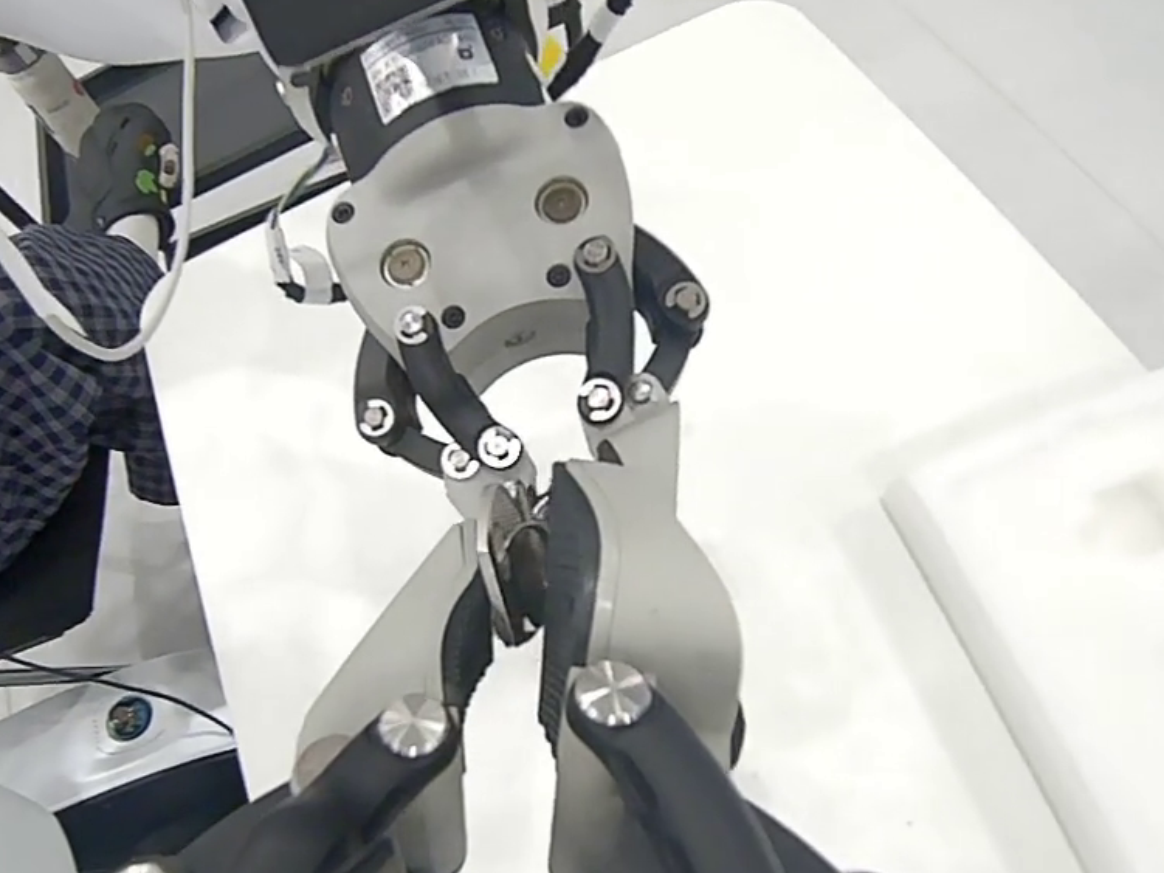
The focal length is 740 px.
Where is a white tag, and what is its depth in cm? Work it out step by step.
Location: (445, 53)
Edges: (369, 86), (484, 43)
Apparent size = √((484 - 369)² + (86 - 43)²) = 123 px
True size ≈ 2.9 cm
Distance = focal length × true size / apparent size = 740 × 2.9 / 123 = 17.4 cm
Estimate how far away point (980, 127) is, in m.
1.28
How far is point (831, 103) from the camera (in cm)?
55.3
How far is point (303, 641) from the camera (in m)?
0.47
